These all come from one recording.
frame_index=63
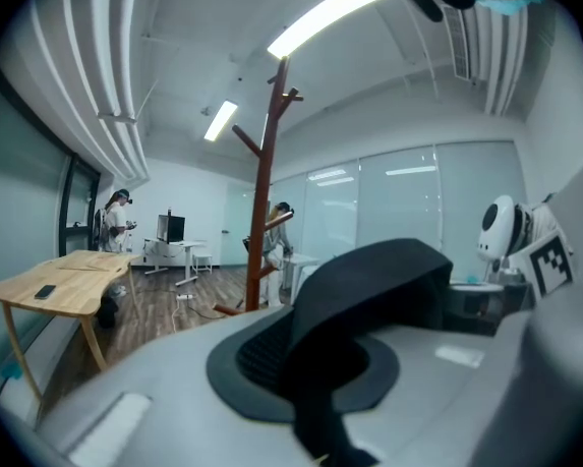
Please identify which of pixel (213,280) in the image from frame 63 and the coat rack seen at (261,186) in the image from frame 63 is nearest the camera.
The coat rack seen at (261,186) in the image from frame 63, by the look of it.

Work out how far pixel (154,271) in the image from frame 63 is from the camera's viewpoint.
Depth: 2.78 metres.

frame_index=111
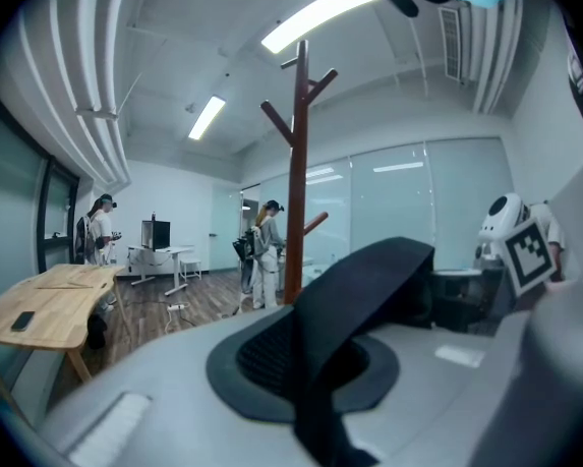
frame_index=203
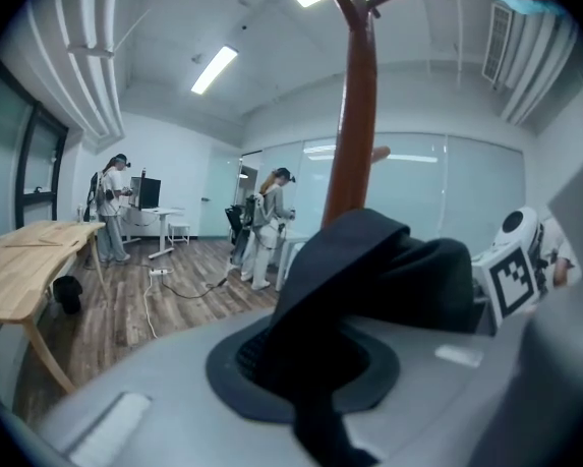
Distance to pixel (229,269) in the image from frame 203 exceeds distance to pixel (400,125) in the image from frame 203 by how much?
Close to 0.84 metres.

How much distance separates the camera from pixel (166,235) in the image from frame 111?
I'd estimate 2.43 metres.

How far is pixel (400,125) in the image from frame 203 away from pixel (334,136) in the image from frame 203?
I'd say 1.07 metres.

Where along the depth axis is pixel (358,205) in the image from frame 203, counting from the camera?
I'd say 0.12 metres.

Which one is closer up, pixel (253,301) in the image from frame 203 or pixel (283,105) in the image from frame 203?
That's pixel (253,301) in the image from frame 203.

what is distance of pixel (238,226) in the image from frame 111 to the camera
It's about 4.43 metres away.

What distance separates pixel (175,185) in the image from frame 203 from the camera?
Close to 2.92 metres.

